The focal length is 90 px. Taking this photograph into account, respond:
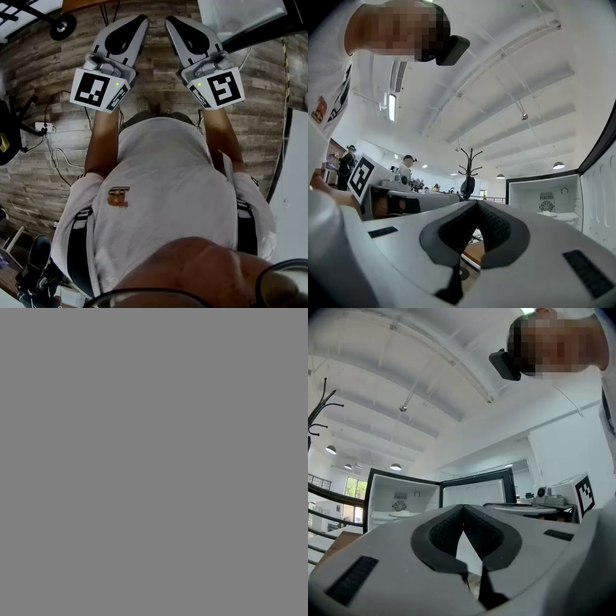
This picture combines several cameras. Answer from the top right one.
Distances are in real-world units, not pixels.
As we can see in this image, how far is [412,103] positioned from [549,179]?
485.8 cm

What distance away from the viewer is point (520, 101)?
2.63 m

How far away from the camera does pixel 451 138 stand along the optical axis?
5.52m

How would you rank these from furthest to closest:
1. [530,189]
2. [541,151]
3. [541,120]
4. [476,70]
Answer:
1. [541,151]
2. [541,120]
3. [476,70]
4. [530,189]

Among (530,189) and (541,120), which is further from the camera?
(541,120)

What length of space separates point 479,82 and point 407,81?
8.736 feet

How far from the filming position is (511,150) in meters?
5.05

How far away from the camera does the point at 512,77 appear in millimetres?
2047

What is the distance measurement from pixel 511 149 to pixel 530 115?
2.44 metres

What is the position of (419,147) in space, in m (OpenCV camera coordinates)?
(-2.685, -0.393, 5.610)

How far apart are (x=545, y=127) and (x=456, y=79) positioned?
4.26 meters

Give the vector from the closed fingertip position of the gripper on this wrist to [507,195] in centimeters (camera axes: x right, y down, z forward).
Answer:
(38.3, 31.8, 59.3)

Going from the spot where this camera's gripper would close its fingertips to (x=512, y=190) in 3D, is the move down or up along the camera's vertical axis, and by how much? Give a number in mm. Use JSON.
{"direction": "down", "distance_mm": 273}

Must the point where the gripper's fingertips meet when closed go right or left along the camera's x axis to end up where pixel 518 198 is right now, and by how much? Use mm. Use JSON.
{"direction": "right", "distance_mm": 485}

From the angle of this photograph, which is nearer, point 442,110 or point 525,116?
point 525,116

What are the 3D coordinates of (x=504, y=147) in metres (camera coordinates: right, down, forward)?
(2.541, -0.416, 4.986)

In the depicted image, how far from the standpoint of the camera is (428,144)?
5.72 metres

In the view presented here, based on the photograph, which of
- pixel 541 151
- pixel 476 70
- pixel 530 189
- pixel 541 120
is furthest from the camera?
pixel 541 151

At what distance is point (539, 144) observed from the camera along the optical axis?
4.00m

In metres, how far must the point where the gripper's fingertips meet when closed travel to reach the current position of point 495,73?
3.35

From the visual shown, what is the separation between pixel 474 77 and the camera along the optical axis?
226.9cm

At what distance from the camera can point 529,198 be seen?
0.62 m

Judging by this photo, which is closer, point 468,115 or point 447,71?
point 447,71

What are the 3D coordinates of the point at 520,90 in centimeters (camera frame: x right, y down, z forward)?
(191.5, -221.6, 234.0)

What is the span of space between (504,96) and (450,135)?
3.58 m

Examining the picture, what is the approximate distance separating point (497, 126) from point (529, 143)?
218.0 cm

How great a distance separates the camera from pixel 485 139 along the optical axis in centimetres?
500.2
